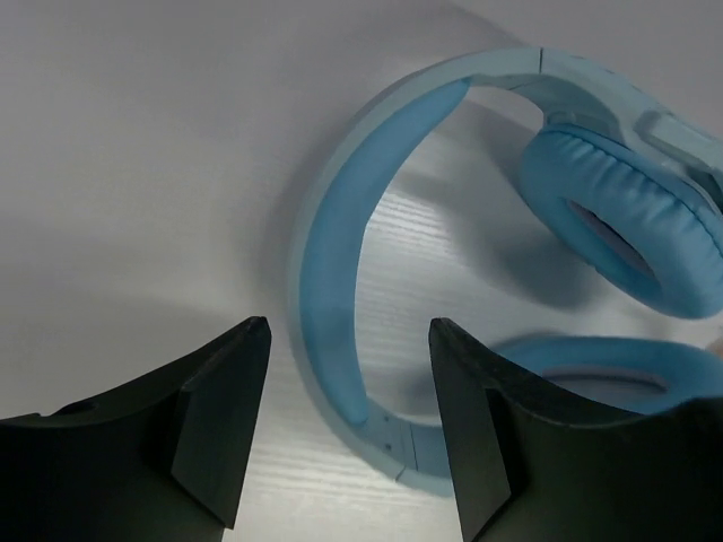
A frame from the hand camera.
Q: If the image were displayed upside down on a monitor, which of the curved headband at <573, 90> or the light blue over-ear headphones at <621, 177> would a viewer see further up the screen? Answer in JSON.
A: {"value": "the light blue over-ear headphones"}
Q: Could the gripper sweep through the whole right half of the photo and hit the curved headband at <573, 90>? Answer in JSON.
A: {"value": "yes"}
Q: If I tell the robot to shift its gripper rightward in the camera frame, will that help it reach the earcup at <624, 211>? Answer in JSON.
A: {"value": "yes"}
